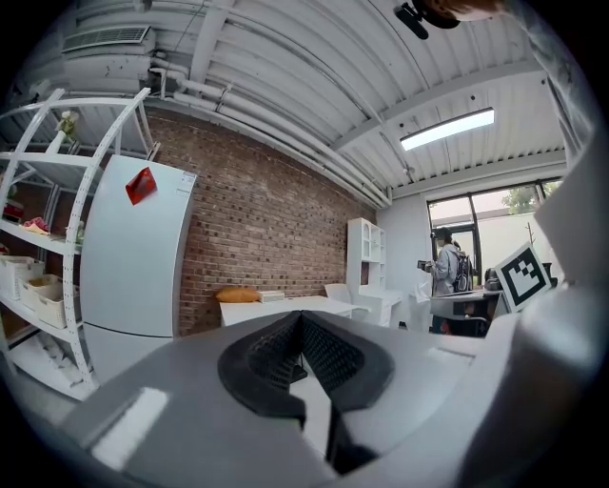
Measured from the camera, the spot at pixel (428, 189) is 249 centimeters away.
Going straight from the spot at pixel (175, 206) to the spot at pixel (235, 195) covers 84 centimeters.
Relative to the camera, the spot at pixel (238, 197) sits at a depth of 136 centimeters.
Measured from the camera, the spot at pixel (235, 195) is 134 centimeters away.
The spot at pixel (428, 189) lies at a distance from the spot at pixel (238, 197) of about 369 centimeters.
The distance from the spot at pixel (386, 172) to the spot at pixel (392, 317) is 283 centimeters.
